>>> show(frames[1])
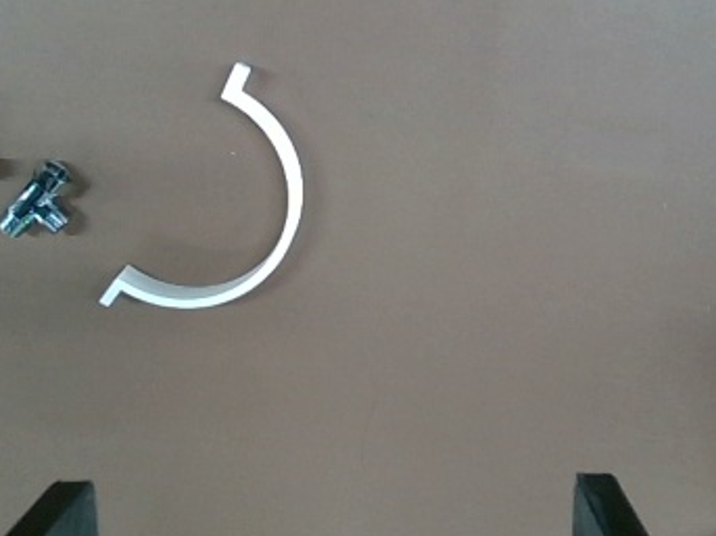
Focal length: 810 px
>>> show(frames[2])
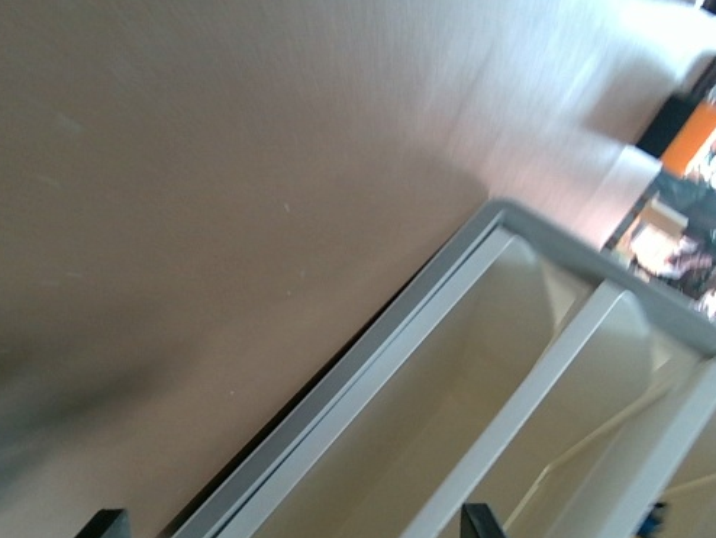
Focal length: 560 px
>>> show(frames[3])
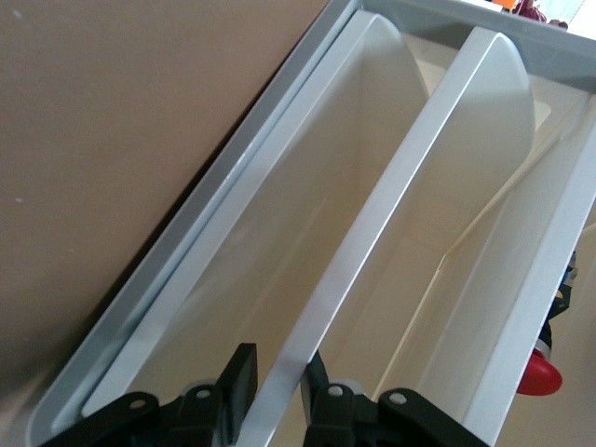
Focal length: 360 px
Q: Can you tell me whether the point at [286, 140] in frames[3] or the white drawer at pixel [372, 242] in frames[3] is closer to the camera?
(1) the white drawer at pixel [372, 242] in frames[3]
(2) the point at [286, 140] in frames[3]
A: 1
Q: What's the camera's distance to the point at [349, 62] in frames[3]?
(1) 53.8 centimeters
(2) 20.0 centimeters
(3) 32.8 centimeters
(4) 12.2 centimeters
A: 2
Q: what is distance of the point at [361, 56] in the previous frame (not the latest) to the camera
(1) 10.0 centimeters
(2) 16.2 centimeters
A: 2
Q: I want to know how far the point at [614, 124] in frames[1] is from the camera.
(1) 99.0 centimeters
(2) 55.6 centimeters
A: 2
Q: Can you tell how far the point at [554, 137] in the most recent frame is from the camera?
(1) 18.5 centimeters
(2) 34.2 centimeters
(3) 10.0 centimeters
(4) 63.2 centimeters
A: 1
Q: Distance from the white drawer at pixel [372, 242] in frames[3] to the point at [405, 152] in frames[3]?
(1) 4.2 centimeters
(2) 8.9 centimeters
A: 1
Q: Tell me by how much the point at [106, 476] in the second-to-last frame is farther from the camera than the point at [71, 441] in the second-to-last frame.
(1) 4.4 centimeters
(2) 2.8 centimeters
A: 2
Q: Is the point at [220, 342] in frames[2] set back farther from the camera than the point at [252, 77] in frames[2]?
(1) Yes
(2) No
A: 1
